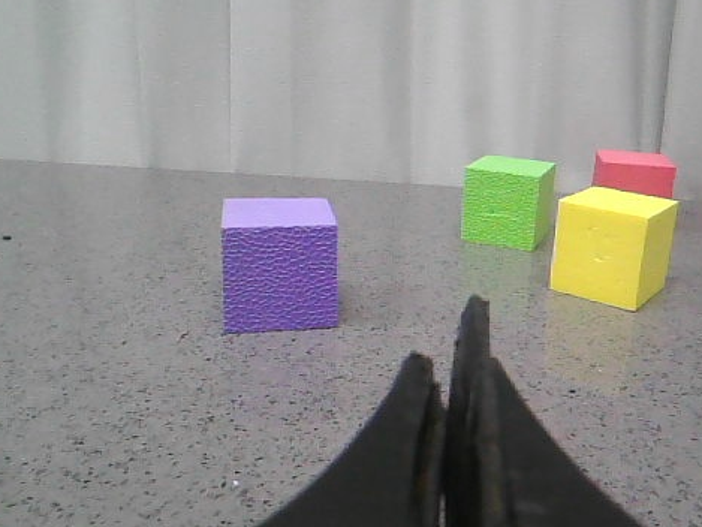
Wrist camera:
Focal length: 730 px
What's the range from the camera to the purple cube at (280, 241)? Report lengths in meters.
0.388 meters
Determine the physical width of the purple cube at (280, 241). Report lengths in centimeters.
5.8 centimeters
